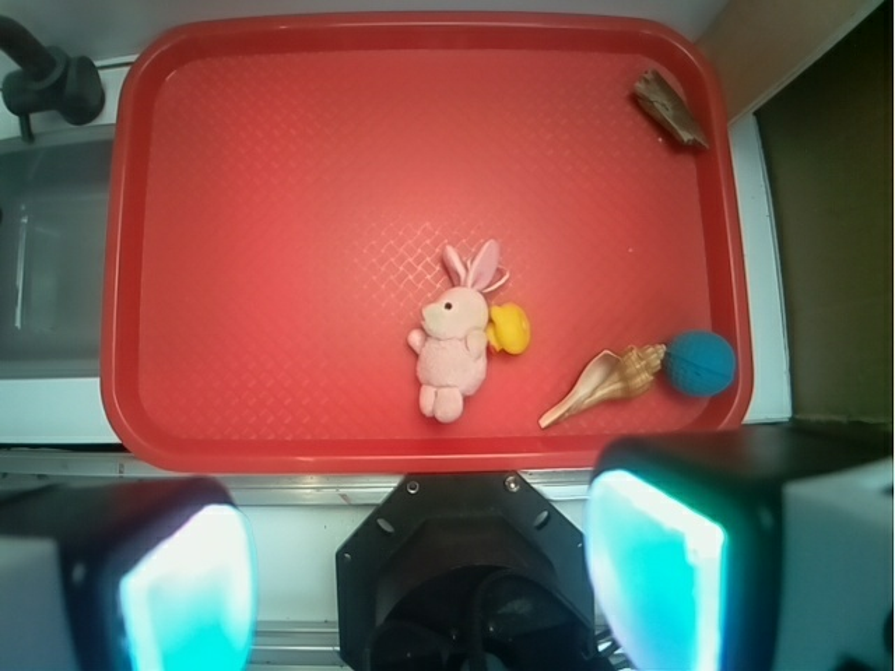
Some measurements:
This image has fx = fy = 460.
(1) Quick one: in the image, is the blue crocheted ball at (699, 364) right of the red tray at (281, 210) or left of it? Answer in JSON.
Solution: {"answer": "right"}
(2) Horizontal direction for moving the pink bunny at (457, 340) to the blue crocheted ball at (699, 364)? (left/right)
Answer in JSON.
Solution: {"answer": "right"}
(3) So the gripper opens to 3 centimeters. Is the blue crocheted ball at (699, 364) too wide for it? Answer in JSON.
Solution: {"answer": true}
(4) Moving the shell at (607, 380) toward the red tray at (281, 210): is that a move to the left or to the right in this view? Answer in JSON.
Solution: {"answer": "left"}
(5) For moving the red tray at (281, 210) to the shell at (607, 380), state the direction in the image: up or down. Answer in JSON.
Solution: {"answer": "down"}
